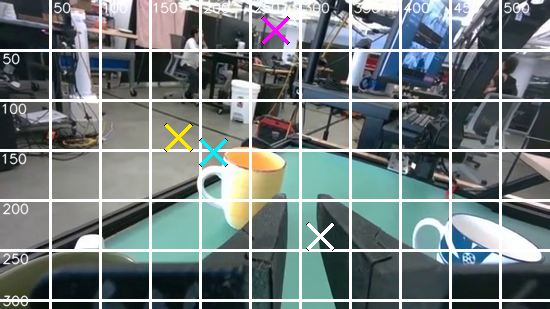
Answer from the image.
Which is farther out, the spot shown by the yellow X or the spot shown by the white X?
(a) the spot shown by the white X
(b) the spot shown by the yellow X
b
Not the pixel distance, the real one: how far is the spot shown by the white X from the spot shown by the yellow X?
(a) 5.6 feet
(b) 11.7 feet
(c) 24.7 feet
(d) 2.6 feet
b
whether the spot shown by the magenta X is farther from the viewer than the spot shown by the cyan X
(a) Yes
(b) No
a
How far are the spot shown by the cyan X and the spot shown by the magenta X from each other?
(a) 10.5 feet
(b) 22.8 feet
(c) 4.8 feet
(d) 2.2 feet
a
